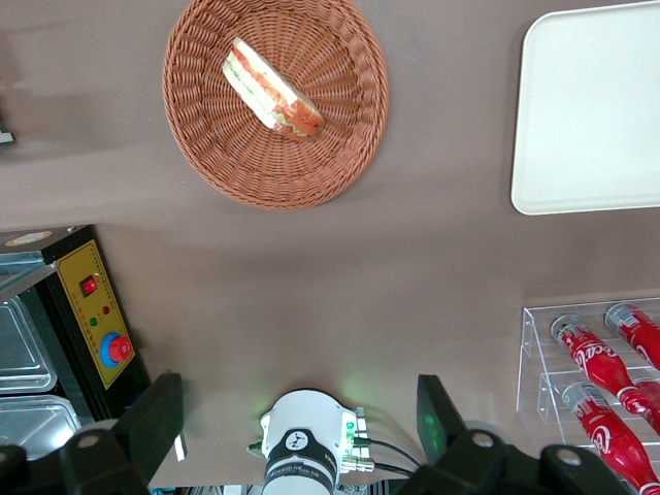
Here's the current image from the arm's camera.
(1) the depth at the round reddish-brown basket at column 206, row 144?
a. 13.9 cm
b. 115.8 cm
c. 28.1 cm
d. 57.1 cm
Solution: d
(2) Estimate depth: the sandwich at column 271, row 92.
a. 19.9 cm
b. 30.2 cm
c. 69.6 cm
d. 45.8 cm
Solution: d
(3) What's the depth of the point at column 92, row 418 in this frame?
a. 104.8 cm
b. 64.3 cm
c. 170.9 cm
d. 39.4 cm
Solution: b
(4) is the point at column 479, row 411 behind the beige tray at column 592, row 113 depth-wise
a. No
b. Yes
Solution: b
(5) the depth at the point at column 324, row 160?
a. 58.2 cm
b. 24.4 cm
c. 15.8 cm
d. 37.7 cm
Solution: a
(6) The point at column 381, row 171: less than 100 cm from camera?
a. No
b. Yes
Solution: b
